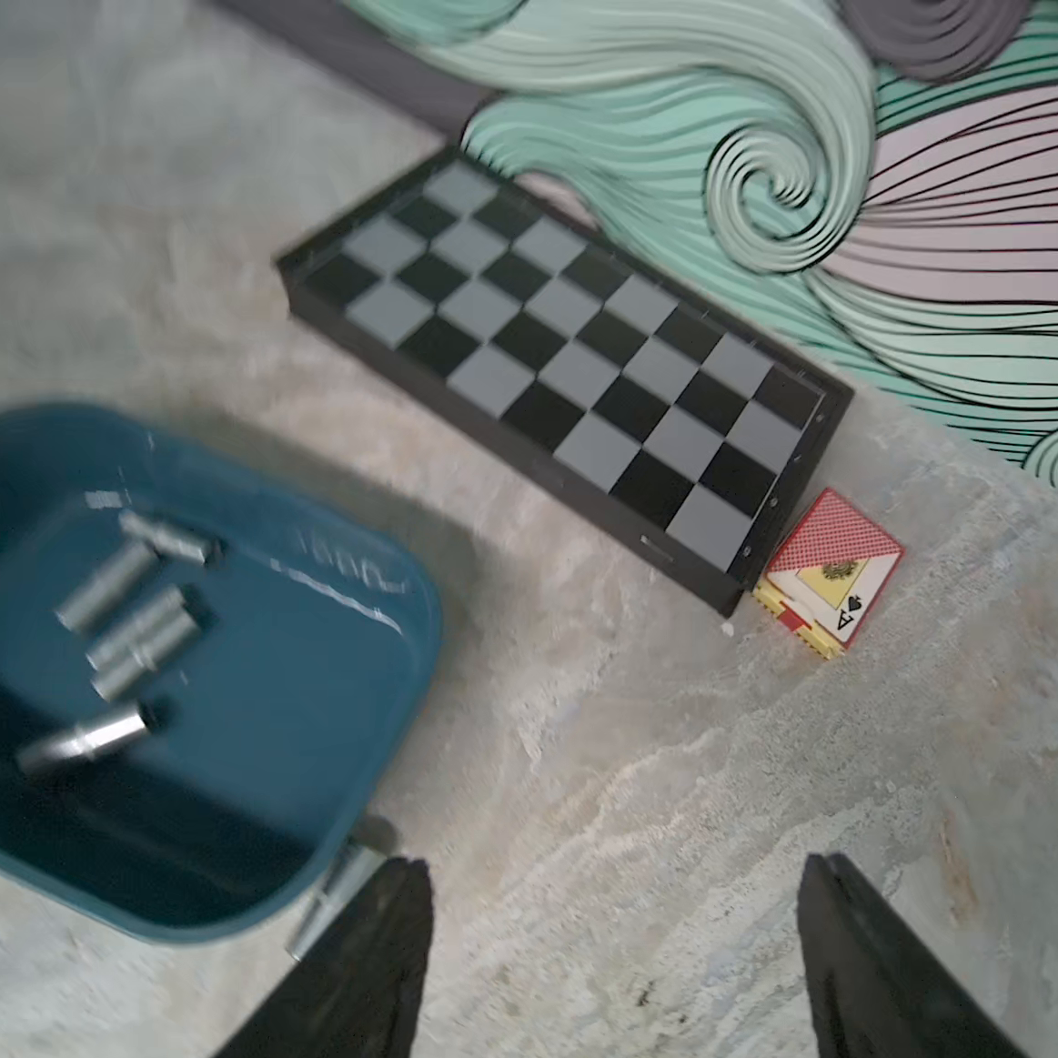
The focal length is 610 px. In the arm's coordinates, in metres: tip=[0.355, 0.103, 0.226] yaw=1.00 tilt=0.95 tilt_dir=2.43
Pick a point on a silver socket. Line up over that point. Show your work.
Silver socket: pixel (132, 562)
Spot straight below the gripper: (516, 879)
Offset right in the image: about -0.209 m
Offset up in the image: about 0.132 m
Image right, in the arm's axes = (cos(yaw), sin(yaw)) = (cos(1.00), sin(1.00)) = (0.540, 0.841)
Image up, in the arm's axes = (-sin(yaw), cos(yaw)) = (-0.841, 0.540)
Move = offset right * image right + offset up * image up = -0.209 * (0.540, 0.841) + 0.132 * (-0.841, 0.540) = (-0.224, -0.104) m
Target = tip + move = (0.355, 0.103) + (-0.224, -0.104) = (0.131, -0.001) m
Length of the move = sqrt((-0.224)^2 + (-0.104)^2) = 0.247 m
Lined up already (within 0.02 m)? 0.247 >= 0.02, so no
